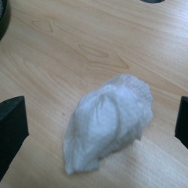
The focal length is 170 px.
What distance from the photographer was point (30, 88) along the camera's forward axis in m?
0.167

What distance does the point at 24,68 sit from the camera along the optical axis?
177 mm

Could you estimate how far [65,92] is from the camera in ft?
0.549

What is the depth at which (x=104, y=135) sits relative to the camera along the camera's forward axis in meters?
0.117

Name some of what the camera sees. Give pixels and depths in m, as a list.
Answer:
- crumpled white tissue (108,121): 0.118 m

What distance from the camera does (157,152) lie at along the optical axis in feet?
0.485

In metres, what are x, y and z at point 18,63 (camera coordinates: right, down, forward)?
(-0.082, -0.034, 0.180)

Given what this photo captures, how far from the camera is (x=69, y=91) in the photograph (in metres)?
0.168

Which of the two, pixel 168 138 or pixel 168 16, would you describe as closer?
pixel 168 138

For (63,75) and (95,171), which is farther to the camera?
(63,75)

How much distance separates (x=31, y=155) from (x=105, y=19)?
177 millimetres

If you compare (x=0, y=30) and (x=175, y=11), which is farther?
(x=175, y=11)

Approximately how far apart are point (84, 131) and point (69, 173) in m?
0.035

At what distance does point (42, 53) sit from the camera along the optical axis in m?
0.187

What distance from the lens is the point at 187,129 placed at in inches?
3.51

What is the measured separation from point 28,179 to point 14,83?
0.092 metres

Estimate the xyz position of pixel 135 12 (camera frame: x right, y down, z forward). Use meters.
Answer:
(0.054, -0.106, 0.222)

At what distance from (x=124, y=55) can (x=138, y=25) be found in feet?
0.170
